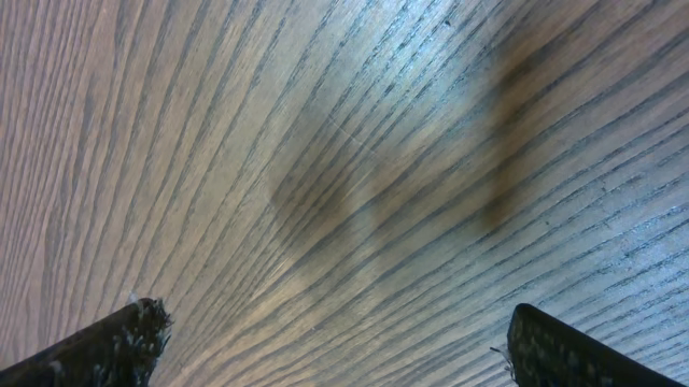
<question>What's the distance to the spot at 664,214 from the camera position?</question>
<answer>100 millimeters.</answer>
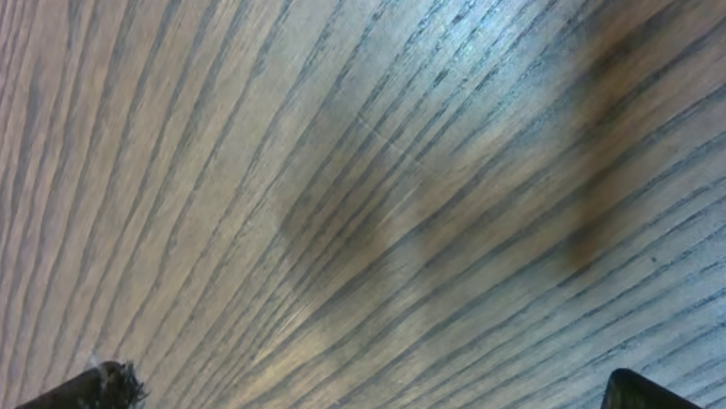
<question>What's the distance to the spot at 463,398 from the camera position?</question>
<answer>143 millimeters.</answer>
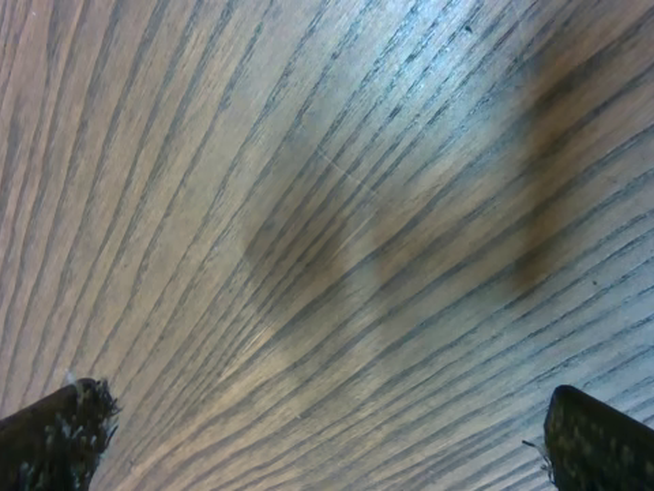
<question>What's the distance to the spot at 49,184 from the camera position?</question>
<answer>166 millimeters.</answer>
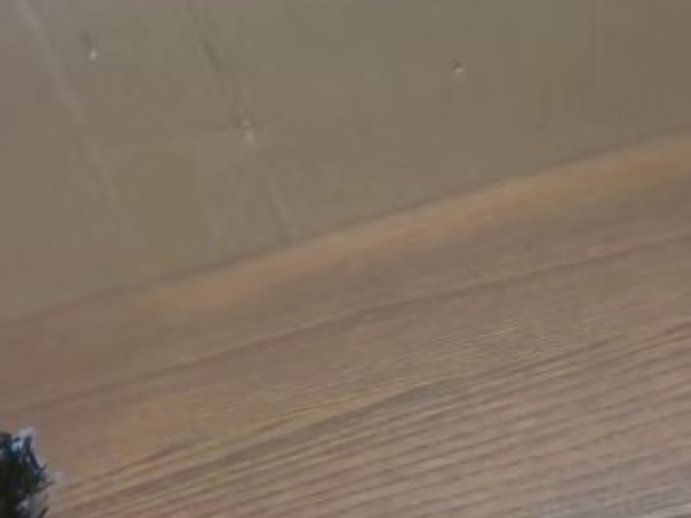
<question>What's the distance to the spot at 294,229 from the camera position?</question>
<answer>654 millimeters.</answer>
